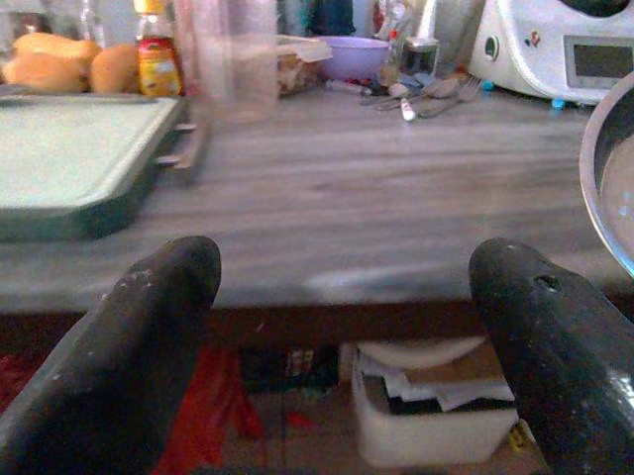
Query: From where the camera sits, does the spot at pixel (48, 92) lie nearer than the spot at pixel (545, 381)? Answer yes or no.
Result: No
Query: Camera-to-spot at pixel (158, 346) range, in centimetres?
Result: I'd say 6.8 centimeters.
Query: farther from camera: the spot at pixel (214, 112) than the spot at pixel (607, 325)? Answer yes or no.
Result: Yes
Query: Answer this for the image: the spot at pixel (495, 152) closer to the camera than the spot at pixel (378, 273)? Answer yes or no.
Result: No
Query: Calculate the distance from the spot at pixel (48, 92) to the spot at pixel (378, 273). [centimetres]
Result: 44.3 centimeters or so.
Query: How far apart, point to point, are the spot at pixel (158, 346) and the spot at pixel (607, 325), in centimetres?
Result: Straight line: 7.4 centimeters.
